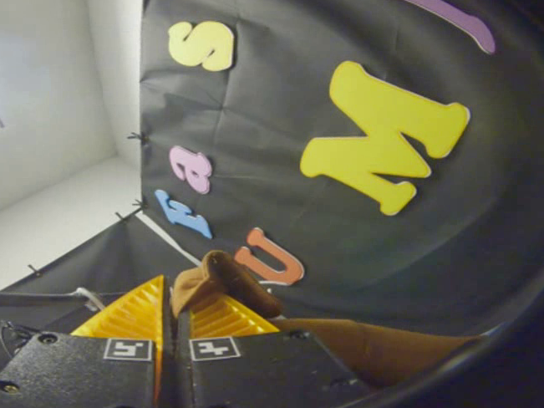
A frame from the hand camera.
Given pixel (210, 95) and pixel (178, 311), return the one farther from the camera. Pixel (210, 95).
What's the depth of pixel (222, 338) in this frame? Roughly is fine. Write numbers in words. Seventy-four millimetres.
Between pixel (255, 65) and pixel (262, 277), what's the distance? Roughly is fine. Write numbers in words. Seven hundred sixty-nine millimetres.
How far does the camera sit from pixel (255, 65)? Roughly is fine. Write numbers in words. Four hundred ninety-six millimetres.
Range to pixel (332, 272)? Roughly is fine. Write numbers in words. Seven hundred sixty millimetres.
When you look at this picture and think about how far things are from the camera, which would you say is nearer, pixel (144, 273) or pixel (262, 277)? Pixel (262, 277).
